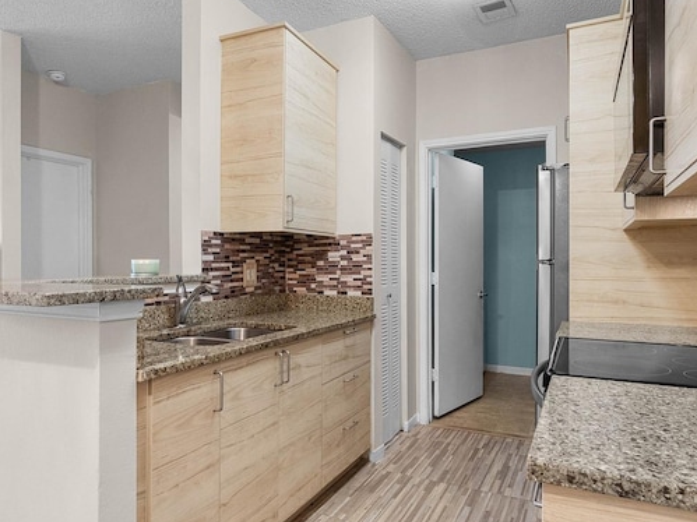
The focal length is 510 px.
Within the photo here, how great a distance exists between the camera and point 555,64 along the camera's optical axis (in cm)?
329

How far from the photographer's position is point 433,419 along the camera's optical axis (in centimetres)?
375

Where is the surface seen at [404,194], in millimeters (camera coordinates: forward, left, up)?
(3524, -382, 457)

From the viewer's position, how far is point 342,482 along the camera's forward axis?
2.72 meters

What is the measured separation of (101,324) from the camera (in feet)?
4.15

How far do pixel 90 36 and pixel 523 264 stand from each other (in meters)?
4.09

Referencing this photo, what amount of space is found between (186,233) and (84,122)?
2.64 metres

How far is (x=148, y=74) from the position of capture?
13.0 ft

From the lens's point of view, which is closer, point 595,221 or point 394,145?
point 595,221

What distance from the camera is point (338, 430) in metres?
2.58

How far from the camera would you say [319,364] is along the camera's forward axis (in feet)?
7.87

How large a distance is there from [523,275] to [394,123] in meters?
2.46

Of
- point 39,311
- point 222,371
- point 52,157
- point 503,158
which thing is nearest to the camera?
point 39,311

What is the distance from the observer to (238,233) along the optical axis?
2.80 m

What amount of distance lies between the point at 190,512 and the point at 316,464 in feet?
2.84

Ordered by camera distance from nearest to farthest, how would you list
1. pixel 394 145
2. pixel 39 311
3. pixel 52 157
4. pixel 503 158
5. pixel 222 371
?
pixel 39 311
pixel 222 371
pixel 394 145
pixel 52 157
pixel 503 158

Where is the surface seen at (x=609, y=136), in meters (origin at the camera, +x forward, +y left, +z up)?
(2.25, -1.13, 0.54)

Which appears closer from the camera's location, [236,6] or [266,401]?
[266,401]

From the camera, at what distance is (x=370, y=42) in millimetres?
2952

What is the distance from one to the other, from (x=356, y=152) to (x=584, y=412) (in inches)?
88.9

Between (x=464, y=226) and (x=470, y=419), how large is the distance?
145 cm

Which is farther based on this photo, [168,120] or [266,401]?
[168,120]

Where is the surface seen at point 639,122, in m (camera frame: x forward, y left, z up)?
(1.20, -0.67, 0.32)
